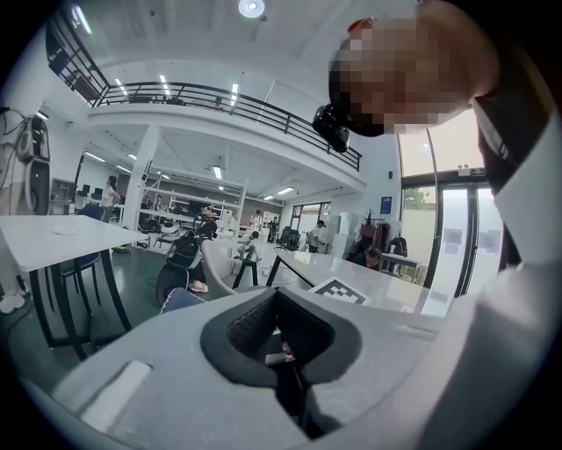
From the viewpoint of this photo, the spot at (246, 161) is 3.8 metres away.
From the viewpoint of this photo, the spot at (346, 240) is 3.5 metres away.
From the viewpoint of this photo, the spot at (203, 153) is 3.5 metres away.
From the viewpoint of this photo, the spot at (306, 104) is 3.2 metres away.
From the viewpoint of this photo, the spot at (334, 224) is 4.2 metres away.
